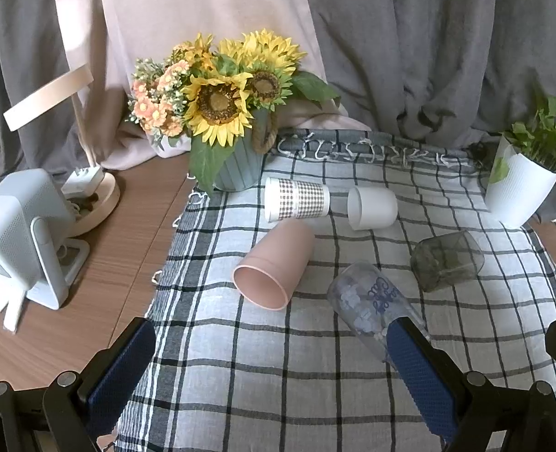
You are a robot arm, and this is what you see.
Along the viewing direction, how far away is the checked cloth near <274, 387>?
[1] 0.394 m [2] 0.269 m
2
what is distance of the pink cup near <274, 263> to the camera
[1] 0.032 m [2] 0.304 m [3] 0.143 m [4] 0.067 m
2
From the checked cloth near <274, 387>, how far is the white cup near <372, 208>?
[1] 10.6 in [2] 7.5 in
1
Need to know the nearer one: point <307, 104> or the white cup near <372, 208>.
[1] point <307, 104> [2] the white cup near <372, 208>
2
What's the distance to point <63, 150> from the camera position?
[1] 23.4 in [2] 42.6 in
1
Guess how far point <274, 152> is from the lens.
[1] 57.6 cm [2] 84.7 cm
1
